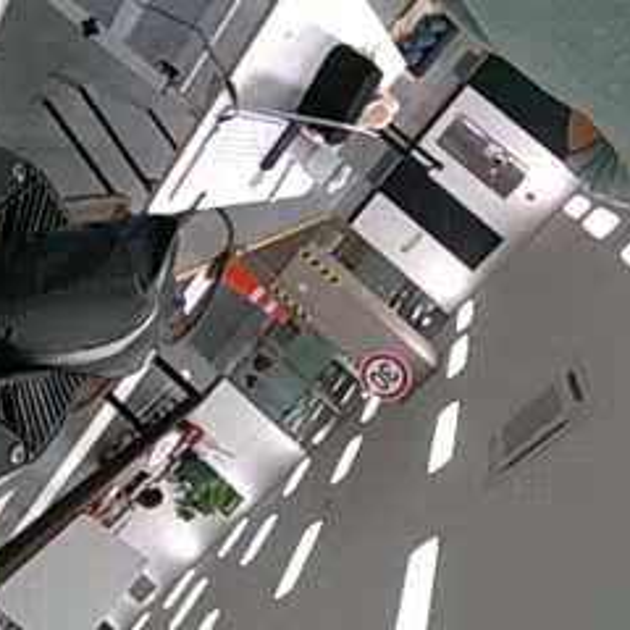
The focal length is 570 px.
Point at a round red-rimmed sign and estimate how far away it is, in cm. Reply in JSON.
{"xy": [384, 371], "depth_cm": 498.9}
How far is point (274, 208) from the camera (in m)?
5.73
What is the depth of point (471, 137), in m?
8.95
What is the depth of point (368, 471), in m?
6.31
